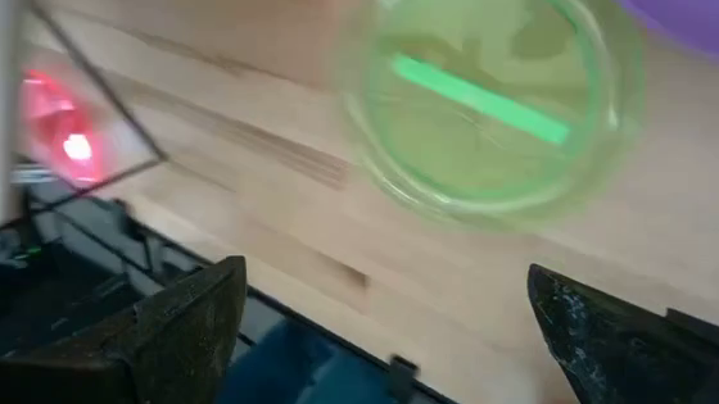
Which is more close to camera, the surface at (496, 3) or the surface at (340, 104)?

The surface at (496, 3).

Which of the surface at (188, 39) or the surface at (518, 137) is the shorter distance from the camera?

The surface at (518, 137).

Compute the depth of the surface at (547, 266) in camera coordinates. (in centimetres)

24.7 cm.

